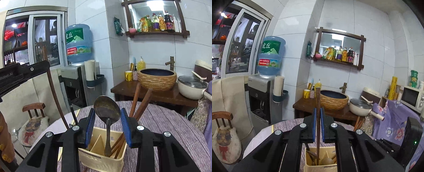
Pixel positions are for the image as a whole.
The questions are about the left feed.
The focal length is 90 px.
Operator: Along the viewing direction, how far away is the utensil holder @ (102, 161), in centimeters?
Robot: approx. 13.9 centimeters
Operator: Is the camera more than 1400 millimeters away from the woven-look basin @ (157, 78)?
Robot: no
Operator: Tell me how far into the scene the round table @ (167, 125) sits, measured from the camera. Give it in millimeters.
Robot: approx. 328 millimeters
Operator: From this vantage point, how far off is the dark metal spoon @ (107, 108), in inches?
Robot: approx. 4.7 inches
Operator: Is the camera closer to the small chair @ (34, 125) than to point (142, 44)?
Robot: yes
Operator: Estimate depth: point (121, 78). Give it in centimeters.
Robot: approx. 100.5 centimeters
